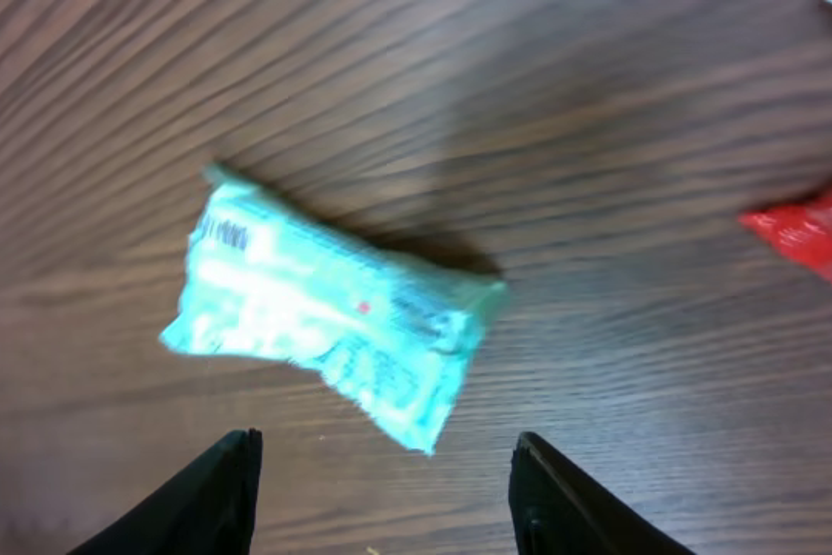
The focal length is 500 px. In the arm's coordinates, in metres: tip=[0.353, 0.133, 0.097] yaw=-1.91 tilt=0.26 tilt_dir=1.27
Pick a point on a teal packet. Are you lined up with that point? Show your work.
Teal packet: at (268, 253)
Spot straight below the gripper: (455, 251)
Offset right in the image ≈ -0.066 m
Offset up in the image ≈ 0.001 m
Image right, in the arm's axes = (cos(yaw), sin(yaw)) = (cos(-1.91), sin(-1.91)) = (-0.333, -0.943)
Image up, in the arm's axes = (-sin(yaw), cos(yaw)) = (0.943, -0.333)
Move = offset right × image right + offset up × image up = -0.066 × (-0.333, -0.943) + 0.001 × (0.943, -0.333) = (0.023, 0.062) m
New position = tip + move = (0.353, 0.133) + (0.023, 0.062) = (0.376, 0.195) m
Distance to move = √(0.023² + 0.062²) = 0.066 m
Lined up (within 0.02 m)? 0.066 ≥ 0.02, so no
